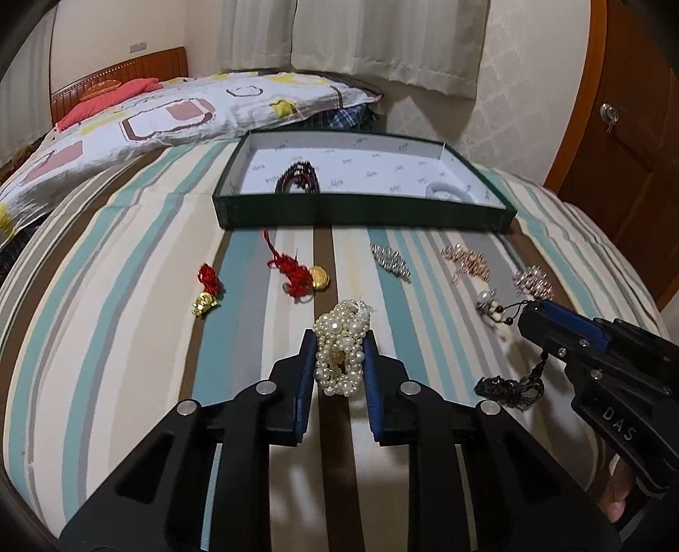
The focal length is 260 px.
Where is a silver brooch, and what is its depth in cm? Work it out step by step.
Pixel: (391, 259)
Edges: (371, 250), (409, 270)
Span in pixels = √((409 - 371)² + (270 - 250)²) = 43 px
Physical span ≈ 3.6 cm
Depth = focal length × physical span / span in pixels = 260 × 3.6 / 43 = 21.8 cm
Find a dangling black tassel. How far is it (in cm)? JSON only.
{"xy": [509, 389], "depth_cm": 12.2}
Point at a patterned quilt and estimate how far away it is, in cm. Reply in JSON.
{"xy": [148, 119], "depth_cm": 44.6}
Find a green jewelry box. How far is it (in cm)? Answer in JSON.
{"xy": [364, 214], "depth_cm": 23.1}
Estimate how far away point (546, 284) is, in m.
0.203
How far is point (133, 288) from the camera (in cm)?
16.0
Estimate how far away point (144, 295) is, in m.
0.158
